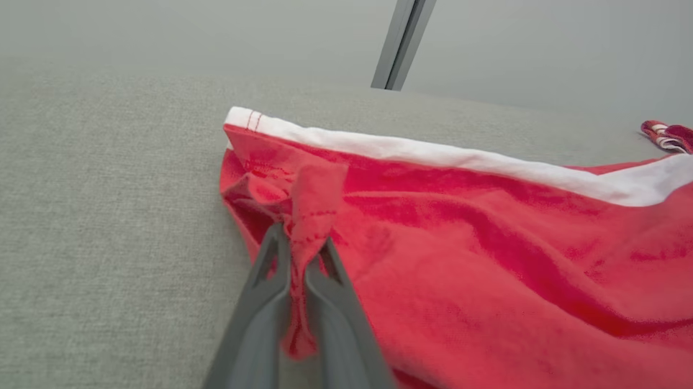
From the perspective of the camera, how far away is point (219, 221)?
0.574 feet

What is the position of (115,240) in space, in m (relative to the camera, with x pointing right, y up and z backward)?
(-0.108, -0.021, -0.152)

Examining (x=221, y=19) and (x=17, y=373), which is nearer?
(x=17, y=373)

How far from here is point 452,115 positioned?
34.5 cm

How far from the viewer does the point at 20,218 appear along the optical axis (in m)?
0.149

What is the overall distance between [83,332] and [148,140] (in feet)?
0.425

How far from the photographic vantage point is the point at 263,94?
301 millimetres

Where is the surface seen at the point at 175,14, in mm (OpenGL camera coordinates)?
(-264, 282, -527)

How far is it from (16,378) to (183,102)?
0.209m

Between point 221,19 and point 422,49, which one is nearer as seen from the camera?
point 221,19

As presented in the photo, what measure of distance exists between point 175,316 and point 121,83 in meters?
0.224

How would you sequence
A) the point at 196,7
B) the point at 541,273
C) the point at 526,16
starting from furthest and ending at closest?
the point at 526,16, the point at 196,7, the point at 541,273

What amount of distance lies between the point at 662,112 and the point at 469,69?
488 mm

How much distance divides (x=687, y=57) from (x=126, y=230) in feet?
3.337

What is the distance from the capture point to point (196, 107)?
26.0 cm

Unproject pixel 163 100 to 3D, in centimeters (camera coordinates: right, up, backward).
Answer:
(-14.0, 7.3, -26.0)

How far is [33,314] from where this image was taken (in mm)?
120

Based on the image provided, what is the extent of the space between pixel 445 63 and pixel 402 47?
90 millimetres

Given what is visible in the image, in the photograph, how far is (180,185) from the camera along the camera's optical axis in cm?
18.8

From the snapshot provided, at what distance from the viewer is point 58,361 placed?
0.364 feet

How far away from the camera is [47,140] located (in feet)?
0.632

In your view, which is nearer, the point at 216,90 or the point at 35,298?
the point at 35,298

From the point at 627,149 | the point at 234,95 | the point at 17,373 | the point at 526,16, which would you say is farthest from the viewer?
the point at 526,16
